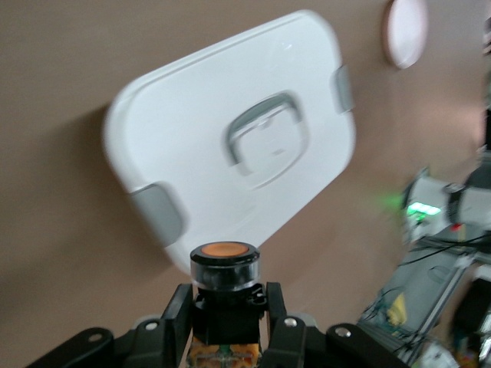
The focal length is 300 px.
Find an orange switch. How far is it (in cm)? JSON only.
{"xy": [224, 271], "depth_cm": 13.9}
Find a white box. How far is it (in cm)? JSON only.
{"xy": [231, 149], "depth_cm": 32.5}
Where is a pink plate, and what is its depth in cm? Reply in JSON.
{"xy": [406, 31], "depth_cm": 77.7}
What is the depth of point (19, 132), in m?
0.333
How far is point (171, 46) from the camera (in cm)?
42.1
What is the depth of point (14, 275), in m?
0.353
